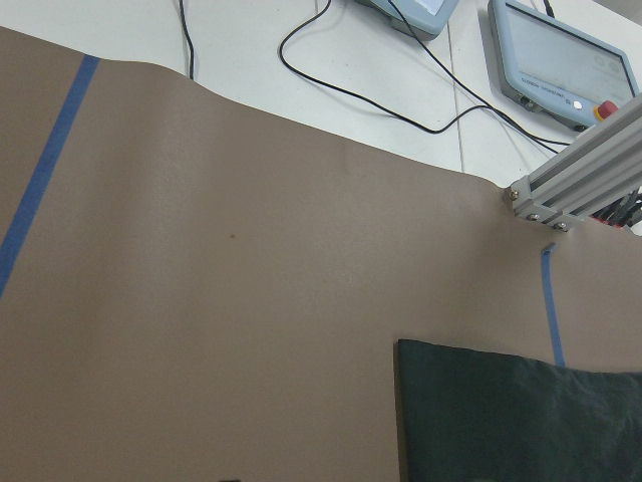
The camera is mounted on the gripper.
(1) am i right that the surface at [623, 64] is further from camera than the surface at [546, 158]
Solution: Yes.
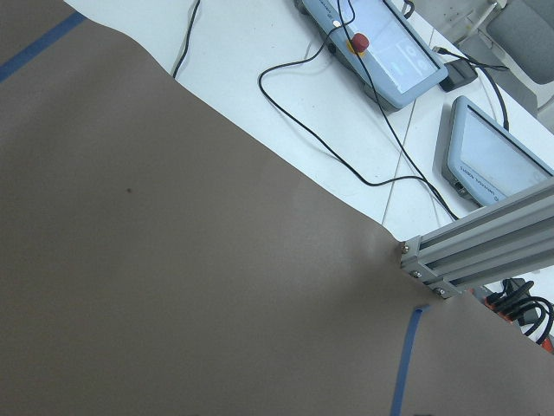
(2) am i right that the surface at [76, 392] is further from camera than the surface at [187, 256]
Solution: No.
